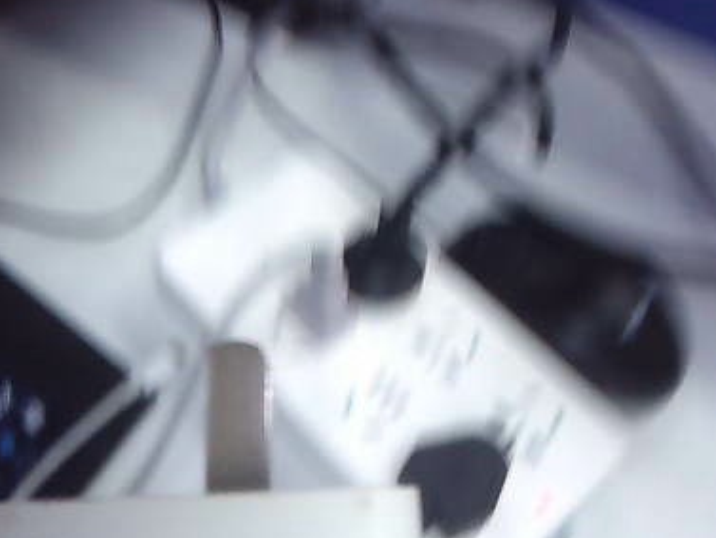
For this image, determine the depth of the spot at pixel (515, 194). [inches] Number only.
16.2

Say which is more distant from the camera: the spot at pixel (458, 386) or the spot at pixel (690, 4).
spot at pixel (690, 4)

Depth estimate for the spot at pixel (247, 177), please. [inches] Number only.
16.0

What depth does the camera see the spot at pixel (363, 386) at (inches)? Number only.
12.6

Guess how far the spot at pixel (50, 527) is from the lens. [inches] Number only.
3.0

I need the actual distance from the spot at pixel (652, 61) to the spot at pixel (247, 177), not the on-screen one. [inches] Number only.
9.4

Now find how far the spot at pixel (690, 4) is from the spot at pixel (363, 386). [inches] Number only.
12.2

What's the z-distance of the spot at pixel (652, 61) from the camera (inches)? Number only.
19.4

